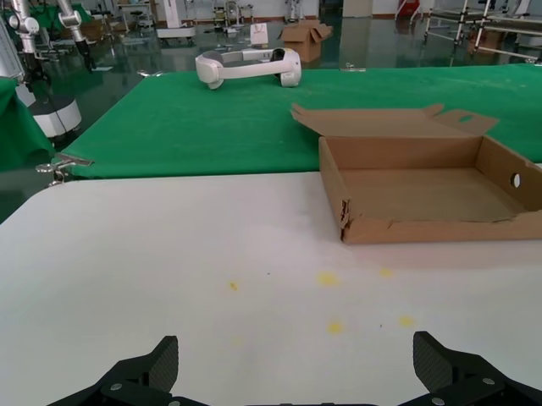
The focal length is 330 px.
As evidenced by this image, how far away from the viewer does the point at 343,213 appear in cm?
38.1

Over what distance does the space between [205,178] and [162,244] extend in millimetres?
162

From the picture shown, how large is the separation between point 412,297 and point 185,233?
10.81 inches

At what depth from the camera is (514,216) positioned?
0.357 m

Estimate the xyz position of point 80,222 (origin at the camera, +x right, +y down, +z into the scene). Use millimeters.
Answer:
(-261, 29, 456)

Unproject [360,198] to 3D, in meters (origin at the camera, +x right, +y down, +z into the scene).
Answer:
(0.131, -0.004, 0.474)

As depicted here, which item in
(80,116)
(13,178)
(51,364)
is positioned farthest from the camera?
(80,116)

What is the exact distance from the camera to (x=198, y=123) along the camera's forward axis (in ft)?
2.406

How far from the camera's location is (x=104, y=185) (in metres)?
0.539

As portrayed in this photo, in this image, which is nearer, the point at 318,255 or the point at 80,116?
the point at 318,255

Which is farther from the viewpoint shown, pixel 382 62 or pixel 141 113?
pixel 382 62

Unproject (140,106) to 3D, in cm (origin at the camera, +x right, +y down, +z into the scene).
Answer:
(-32.0, -23.5, 82.3)

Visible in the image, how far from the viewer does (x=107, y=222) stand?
0.454 metres

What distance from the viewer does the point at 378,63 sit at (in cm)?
375.8

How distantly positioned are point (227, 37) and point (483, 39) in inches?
142.08

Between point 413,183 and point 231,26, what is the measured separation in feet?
19.326

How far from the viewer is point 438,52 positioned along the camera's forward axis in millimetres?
4105

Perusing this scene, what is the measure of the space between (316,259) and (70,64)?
16.627 feet

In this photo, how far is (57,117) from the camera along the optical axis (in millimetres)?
2485

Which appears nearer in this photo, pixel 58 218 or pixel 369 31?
pixel 58 218

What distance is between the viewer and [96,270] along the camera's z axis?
379mm

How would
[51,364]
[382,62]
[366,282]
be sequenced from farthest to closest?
[382,62] > [366,282] > [51,364]

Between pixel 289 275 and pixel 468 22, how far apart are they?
513.4 centimetres
